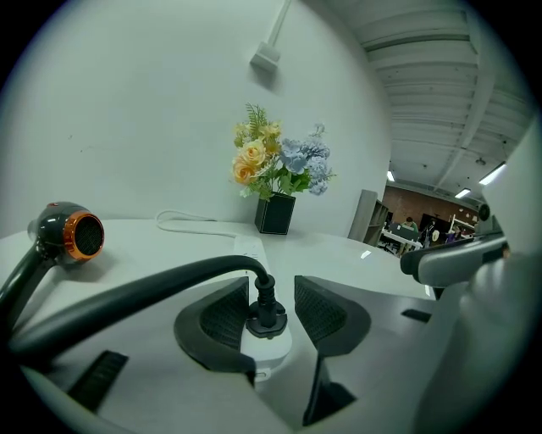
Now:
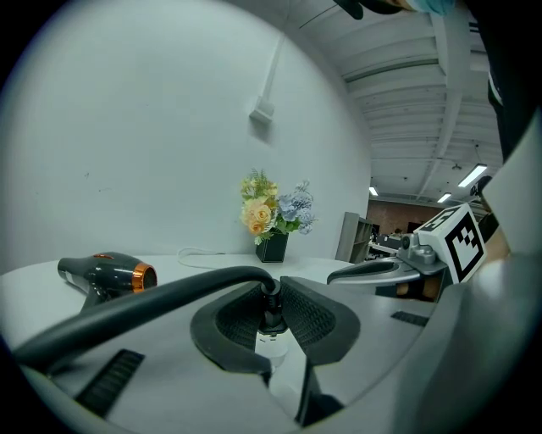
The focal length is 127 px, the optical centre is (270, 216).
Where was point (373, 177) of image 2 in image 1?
[392, 161]
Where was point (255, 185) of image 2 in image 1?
[251, 126]
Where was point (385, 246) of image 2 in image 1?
[397, 235]
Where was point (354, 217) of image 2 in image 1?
[372, 196]
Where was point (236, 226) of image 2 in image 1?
[231, 188]
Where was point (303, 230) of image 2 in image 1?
[315, 187]
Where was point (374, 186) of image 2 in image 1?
[392, 170]
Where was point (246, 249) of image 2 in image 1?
[243, 217]
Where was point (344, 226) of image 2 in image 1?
[360, 205]
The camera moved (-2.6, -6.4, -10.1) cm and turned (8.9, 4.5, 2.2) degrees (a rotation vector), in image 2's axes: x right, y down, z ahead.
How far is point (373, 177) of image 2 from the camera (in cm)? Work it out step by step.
In image 1: (392, 161)
Lens distortion: too large to triangulate
Depth ≈ 352.6 cm
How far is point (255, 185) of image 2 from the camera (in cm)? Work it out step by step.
In image 1: (251, 126)
Lens distortion: too large to triangulate
Depth ≈ 38.1 cm
